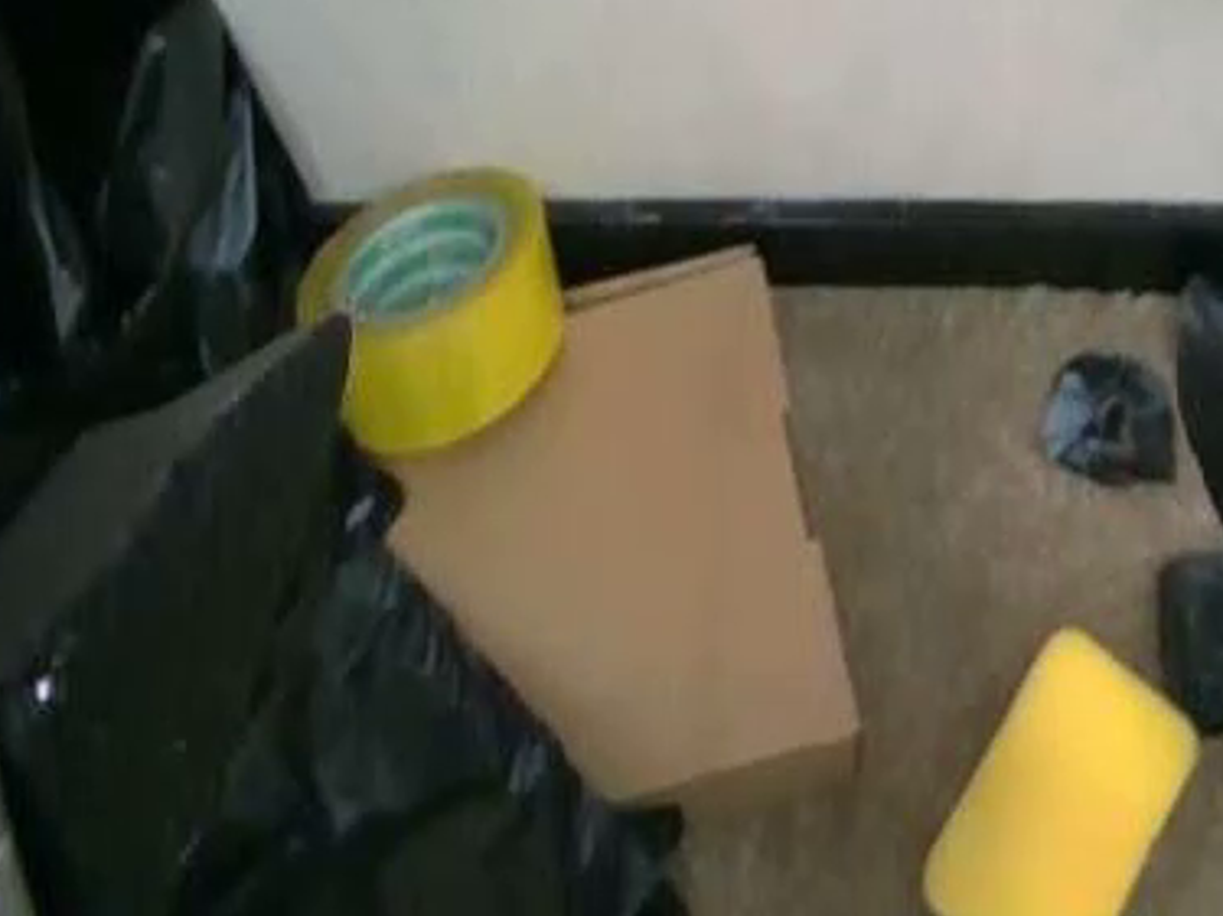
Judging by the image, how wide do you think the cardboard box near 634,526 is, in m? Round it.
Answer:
Somewhere near 0.17 m.
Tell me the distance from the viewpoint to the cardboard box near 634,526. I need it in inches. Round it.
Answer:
Looks like 19 in.
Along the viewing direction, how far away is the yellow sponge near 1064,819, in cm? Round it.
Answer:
Roughly 43 cm.
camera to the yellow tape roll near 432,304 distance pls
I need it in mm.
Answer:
462 mm.
